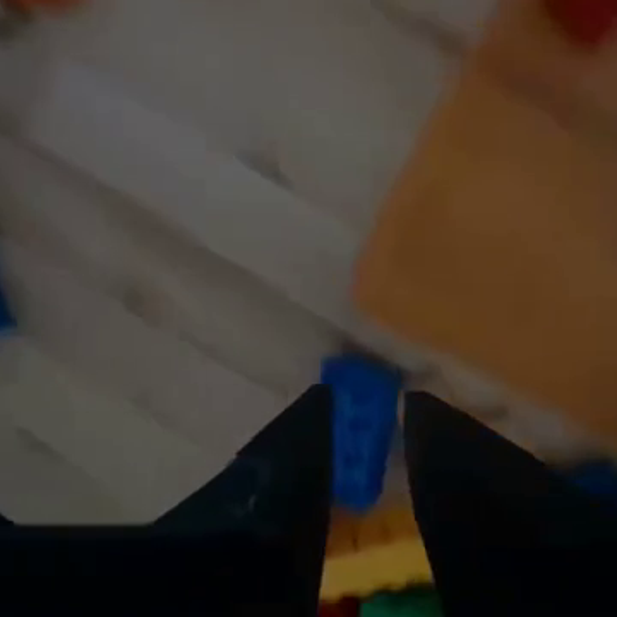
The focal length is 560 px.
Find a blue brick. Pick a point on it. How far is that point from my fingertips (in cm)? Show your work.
Where the fingertips would meet: at (376, 407), depth ≈ 10.9 cm
Blue brick: at (367, 383), depth ≈ 25.1 cm
Forward = object depth − fingertip depth = 25.1 − 10.9 = 14.2 cm
Right of the fingertips ≈ 1.0 cm
Down from the fingertips ≈ 1.3 cm
Total distance = √(forward² + right² + down²) = √(14.2² + 1.0² + 1.3²) = 14.3 cm
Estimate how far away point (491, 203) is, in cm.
24.9
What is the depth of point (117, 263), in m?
0.28
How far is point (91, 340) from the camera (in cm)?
29.1
